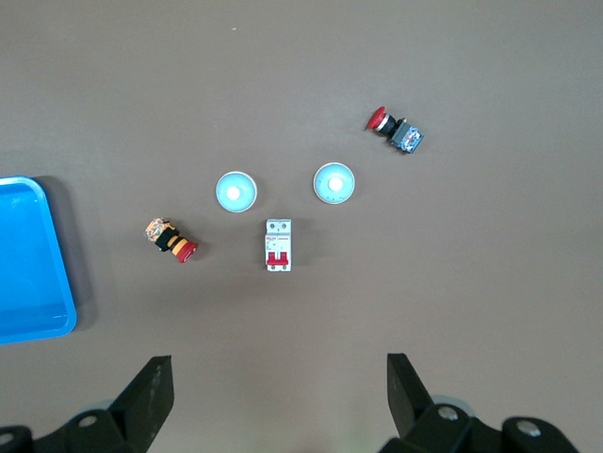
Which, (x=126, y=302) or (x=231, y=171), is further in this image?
(x=126, y=302)

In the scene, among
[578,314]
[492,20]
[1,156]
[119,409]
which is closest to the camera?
[119,409]

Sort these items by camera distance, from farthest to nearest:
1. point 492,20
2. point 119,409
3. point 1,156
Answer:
point 1,156, point 492,20, point 119,409

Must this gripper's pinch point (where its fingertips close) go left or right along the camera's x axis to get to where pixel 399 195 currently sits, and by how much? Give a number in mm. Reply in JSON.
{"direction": "right", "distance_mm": 163}

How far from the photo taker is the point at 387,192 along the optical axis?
22.89 inches

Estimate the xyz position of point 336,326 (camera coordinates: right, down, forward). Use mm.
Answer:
(57, 167, 621)

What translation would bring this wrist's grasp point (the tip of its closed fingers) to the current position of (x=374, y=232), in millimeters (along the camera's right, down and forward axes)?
(126, -52, 429)

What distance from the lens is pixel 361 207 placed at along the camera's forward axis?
58.5 cm

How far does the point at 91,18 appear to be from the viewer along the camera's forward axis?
1.757 ft

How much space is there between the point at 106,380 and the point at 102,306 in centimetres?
14.0

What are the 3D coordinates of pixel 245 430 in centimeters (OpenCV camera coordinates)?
(-10.6, 36.9, 65.9)

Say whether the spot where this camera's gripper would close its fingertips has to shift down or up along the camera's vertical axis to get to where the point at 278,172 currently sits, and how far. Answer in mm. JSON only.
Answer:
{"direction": "up", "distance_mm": 148}

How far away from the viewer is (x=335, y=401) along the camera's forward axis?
648 mm

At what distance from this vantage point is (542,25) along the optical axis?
21.06 inches

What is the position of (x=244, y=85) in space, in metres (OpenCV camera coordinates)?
(-0.090, -0.217, 0.553)

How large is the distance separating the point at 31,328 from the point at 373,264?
0.575m

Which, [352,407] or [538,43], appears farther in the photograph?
[352,407]

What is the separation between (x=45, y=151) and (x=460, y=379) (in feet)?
2.589

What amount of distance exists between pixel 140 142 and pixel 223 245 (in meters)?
0.206

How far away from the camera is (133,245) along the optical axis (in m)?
0.597

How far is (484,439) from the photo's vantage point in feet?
0.327

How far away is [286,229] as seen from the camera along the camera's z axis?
54.7cm

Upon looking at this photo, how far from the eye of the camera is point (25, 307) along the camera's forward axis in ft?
2.011

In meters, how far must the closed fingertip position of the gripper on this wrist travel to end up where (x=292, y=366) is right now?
0.505

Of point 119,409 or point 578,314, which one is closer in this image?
point 119,409

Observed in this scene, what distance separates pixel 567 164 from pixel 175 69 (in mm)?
628

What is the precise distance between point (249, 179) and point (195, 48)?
8.33 inches
